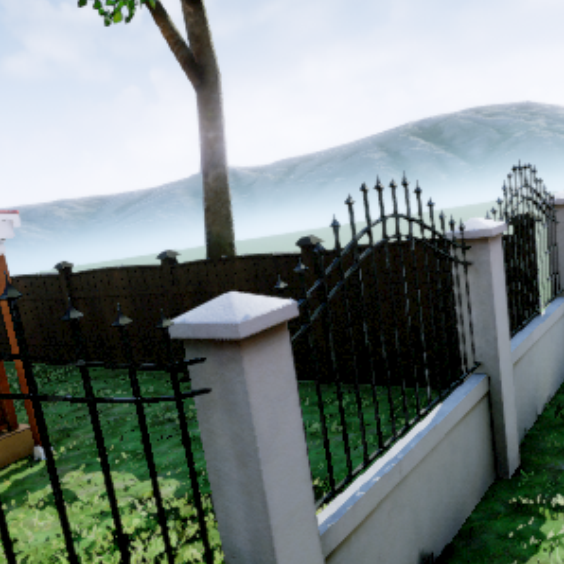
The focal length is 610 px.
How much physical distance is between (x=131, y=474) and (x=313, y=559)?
14.8 ft

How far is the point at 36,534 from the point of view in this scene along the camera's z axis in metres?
5.83

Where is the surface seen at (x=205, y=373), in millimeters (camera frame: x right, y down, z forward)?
(-343, 426, 2739)

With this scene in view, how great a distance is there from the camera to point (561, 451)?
228 inches

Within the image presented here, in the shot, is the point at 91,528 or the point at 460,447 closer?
the point at 460,447

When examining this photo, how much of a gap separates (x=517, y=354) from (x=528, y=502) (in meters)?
1.68

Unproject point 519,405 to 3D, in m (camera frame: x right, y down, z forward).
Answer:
(2.48, 1.31, 6.14)

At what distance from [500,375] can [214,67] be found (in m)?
7.55

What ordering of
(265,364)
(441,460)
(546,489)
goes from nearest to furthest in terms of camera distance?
(265,364) → (441,460) → (546,489)

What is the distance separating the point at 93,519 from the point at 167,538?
393 centimetres

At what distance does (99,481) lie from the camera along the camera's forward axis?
6860 mm

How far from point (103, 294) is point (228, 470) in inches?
391

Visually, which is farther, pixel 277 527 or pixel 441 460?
pixel 441 460

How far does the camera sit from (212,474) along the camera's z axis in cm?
284

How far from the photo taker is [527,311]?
21.7 ft

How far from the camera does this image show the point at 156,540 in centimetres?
536

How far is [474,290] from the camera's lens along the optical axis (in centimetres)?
532

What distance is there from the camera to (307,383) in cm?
936

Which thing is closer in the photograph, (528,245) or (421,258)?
(528,245)

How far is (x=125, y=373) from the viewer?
38.8 feet

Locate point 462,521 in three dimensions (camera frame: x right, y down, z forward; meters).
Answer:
(1.49, 1.98, 4.81)

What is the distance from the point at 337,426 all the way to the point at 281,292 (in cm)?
466

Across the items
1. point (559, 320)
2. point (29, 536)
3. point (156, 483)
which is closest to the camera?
point (156, 483)
